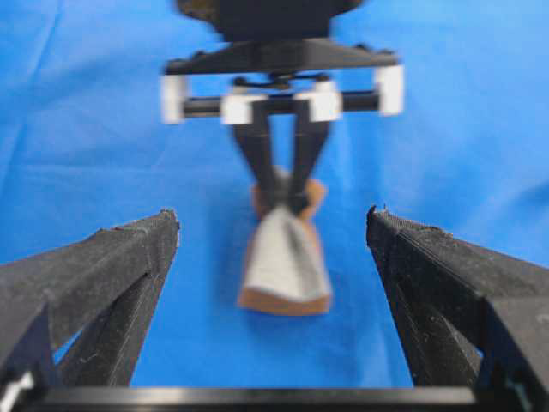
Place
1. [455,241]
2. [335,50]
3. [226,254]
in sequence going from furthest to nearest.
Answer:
[226,254]
[335,50]
[455,241]

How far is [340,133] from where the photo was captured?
0.440 m

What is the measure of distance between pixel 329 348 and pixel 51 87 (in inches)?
12.35

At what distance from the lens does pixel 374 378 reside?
336mm

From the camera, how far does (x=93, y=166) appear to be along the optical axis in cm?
42.2

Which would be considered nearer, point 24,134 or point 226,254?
point 226,254

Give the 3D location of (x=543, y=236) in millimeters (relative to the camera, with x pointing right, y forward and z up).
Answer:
(200, 389, -24)

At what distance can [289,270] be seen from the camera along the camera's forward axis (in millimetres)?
315

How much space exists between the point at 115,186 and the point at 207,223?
3.08 inches

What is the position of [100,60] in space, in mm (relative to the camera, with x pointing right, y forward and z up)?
(-144, 479, 125)

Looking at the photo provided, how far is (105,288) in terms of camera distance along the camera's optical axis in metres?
0.115

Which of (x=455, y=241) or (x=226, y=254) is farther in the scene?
(x=226, y=254)

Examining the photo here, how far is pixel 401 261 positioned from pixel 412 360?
0.024 metres

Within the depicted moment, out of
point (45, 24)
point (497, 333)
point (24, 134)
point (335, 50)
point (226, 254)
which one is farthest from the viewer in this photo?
point (45, 24)

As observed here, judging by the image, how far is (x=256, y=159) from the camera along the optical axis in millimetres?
303

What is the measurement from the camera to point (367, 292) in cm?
36.7

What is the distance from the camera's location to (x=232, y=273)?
0.376 metres

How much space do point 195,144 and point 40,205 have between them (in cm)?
12.4

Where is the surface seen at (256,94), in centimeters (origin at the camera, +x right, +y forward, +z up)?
(-0.5, 29.0, 5.7)

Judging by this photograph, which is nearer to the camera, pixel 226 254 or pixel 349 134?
pixel 226 254

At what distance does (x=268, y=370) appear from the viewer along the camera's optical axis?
1.121 feet
